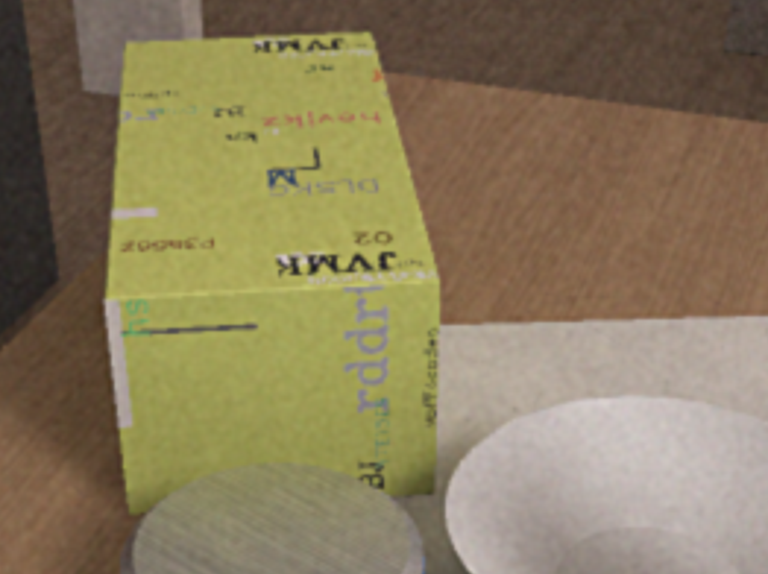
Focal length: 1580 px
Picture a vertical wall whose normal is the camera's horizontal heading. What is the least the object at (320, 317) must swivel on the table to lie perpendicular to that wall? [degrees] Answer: approximately 6 degrees
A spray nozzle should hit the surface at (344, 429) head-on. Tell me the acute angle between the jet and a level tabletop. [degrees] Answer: approximately 0 degrees
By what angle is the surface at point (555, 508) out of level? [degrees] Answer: approximately 37 degrees
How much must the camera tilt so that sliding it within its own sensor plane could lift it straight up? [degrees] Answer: approximately 30 degrees
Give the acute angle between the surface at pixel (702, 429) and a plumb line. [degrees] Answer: approximately 45 degrees
